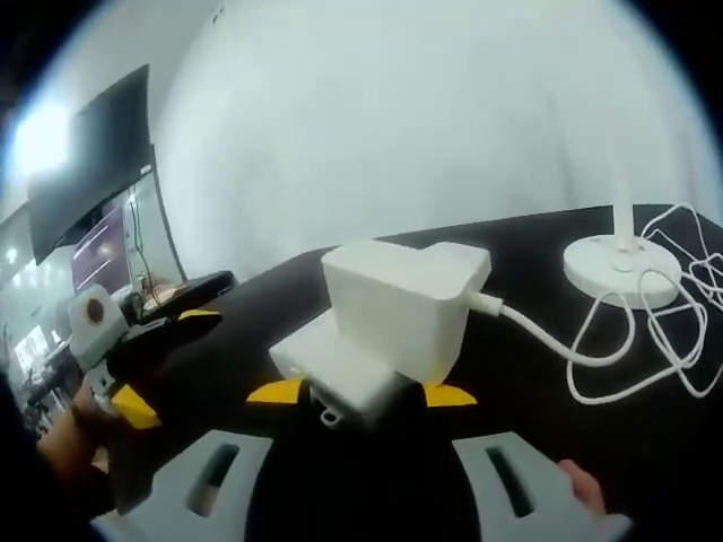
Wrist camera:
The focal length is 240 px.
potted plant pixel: no potted plant in view
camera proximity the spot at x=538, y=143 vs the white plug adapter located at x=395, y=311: the white plug adapter located at x=395, y=311
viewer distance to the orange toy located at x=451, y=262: not found
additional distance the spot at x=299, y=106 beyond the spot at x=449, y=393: 49.1 cm
